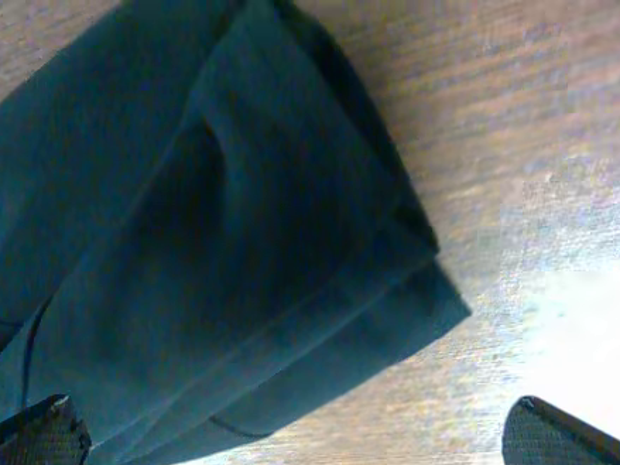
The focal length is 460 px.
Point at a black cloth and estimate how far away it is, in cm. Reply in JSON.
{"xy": [157, 256], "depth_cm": 14.3}
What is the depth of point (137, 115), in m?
0.14
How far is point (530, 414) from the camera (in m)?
0.09
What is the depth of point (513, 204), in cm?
12.3
